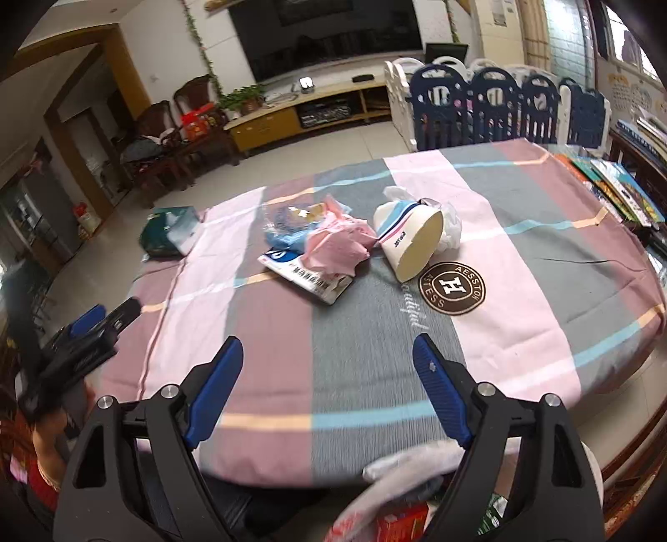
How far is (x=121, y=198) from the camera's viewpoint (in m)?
3.471

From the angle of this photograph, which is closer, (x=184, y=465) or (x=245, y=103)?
(x=184, y=465)

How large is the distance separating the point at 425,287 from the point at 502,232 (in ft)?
0.514

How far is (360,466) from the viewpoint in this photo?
17.8 centimetres

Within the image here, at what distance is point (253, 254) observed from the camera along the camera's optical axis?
0.407 metres

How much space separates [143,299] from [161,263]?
3.80 inches

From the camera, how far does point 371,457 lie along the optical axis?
181 millimetres

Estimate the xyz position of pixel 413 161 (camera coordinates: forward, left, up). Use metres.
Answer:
(0.488, -0.176, 0.231)

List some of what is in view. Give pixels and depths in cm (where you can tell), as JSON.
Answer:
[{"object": "lined bin", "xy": [417, 467], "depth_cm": 15.2}, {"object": "white plastic bag", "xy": [448, 227], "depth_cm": 27.6}, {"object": "paper cup", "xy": [410, 239], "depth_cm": 26.3}, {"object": "flat printed box", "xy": [308, 279], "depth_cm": 31.2}, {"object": "crumpled pink bag", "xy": [337, 246], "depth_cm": 28.5}, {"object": "clear plastic wrapper", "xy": [292, 214]}]

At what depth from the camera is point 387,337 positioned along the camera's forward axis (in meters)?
0.258

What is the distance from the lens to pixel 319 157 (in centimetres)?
176.8

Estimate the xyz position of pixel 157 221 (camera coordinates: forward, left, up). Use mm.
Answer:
(450, 369, 105)

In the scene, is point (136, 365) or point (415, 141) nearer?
point (136, 365)

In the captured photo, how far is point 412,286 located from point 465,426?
240 mm

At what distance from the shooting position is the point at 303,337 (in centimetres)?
28.5

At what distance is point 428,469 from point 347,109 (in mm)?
2371

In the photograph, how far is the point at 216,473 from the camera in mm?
187
